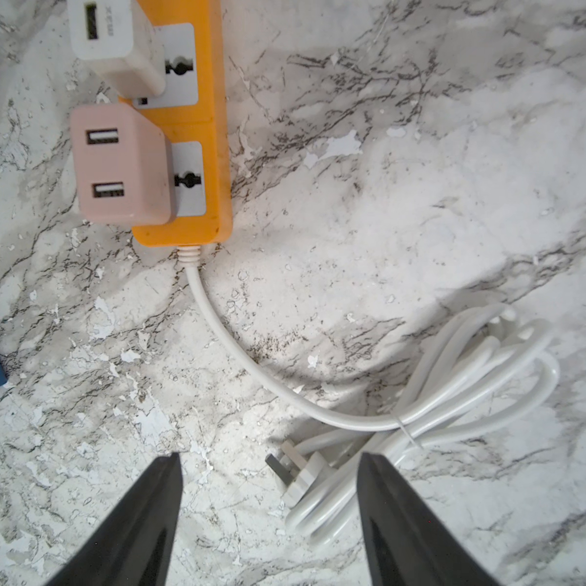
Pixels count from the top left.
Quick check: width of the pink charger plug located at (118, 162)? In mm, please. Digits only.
41
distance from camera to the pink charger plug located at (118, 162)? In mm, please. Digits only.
125
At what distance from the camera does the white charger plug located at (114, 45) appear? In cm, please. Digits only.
12.7
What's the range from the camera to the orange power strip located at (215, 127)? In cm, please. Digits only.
16.3
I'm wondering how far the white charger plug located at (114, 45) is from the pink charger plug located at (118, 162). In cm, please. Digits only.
4.3
